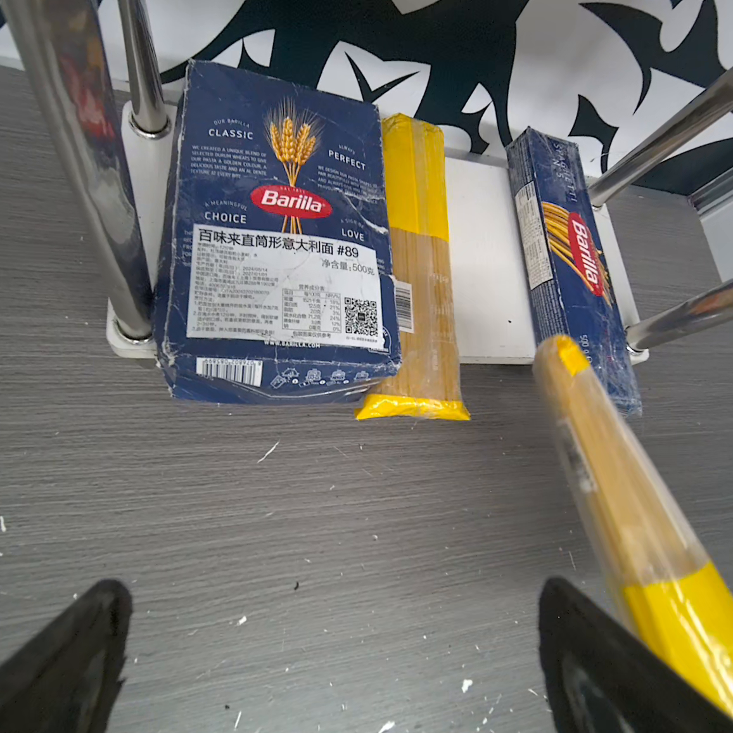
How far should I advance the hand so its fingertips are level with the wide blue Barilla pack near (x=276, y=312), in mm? Approximately 171 mm
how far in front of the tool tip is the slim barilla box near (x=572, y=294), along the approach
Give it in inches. Approximately 11.9 in
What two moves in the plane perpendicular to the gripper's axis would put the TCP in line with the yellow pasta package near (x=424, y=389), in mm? Right by 72 mm, then down by 64 mm
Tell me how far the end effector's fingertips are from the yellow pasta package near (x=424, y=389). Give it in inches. Approximately 8.8 in
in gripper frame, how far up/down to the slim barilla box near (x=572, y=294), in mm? Down by 29 mm
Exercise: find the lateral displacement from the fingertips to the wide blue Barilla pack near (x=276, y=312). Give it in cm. Left by 2.8 cm
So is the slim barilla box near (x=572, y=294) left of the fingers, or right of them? Right
